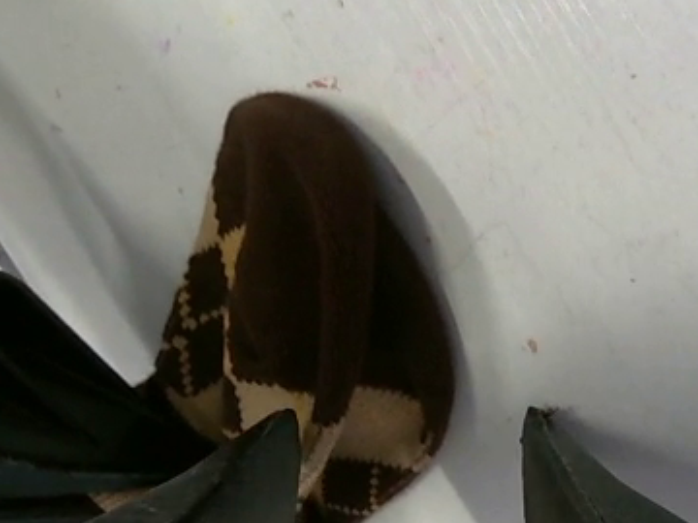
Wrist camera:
Distance from the spot at pixel x=415, y=514 to the spot at pixel x=249, y=444?
[A] 8cm
[B] 4cm
[C] 16cm
[D] 32cm
=> A
So which is further, the spot at pixel x=324, y=316 or the spot at pixel x=415, y=514?
[A] the spot at pixel x=324, y=316
[B] the spot at pixel x=415, y=514
=> B
At what distance from the camera does the spot at pixel x=247, y=76 appear?
[A] 12cm
[B] 23cm
[C] 16cm
=> C
Would you say the spot at pixel x=373, y=138 or the spot at pixel x=691, y=374 is farther from the camera?
[A] the spot at pixel x=373, y=138
[B] the spot at pixel x=691, y=374
=> A
Report the depth value at the spot at pixel x=561, y=485.
[A] 5cm
[B] 10cm
=> B
What's the distance from my viewpoint to the spot at pixel x=249, y=444?
[A] 13cm
[B] 26cm
[C] 6cm
=> A
